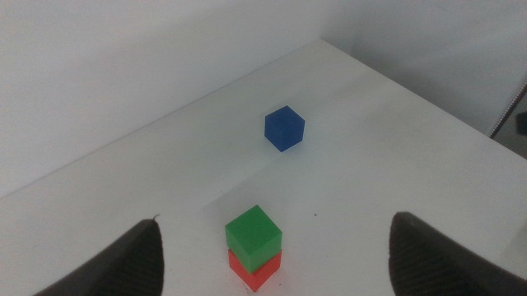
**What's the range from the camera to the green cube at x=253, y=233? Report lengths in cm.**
43.2

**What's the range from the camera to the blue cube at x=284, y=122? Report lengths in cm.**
62.8

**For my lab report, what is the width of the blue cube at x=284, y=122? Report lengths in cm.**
7.1

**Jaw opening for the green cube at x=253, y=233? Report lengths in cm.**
6.2

